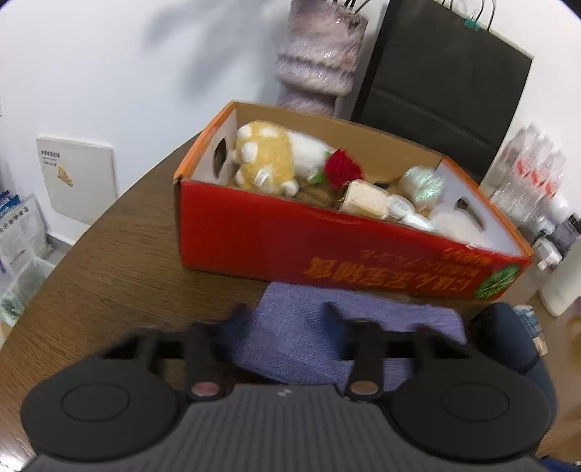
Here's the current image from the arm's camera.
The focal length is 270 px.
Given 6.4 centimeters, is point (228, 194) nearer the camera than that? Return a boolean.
False
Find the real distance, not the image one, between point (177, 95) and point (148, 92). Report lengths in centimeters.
8 centimeters.
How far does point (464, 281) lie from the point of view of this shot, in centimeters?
20 centimeters.
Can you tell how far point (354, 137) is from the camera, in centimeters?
34 centimeters.
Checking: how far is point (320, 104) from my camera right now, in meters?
0.38 meters.
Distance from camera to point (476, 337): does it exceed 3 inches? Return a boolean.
True
